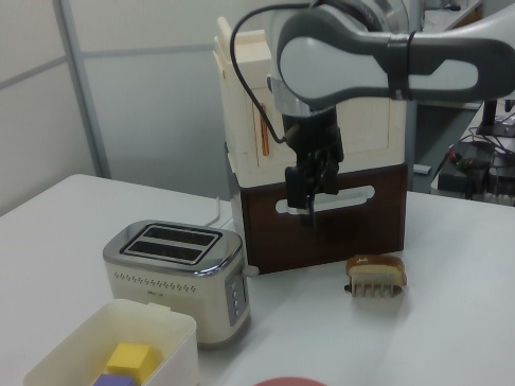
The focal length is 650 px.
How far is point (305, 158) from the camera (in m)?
0.88
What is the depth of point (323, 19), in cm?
67.6
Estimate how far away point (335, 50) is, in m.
0.67
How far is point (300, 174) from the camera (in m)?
0.86
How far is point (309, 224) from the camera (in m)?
0.93
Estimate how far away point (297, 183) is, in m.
0.88
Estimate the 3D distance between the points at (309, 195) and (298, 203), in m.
0.02
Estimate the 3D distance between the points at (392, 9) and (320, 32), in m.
0.12
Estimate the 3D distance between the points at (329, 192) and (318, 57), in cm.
34.9
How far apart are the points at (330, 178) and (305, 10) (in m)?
0.29
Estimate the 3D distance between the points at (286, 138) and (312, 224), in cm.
12.9
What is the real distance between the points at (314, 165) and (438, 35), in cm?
30.0
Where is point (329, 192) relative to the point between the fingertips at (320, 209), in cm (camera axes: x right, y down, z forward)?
1.6, -2.8, 2.9
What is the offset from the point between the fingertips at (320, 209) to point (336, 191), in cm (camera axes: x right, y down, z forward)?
2.7, -2.9, 2.1
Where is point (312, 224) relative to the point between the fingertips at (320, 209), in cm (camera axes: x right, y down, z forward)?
-1.6, 2.4, -4.0
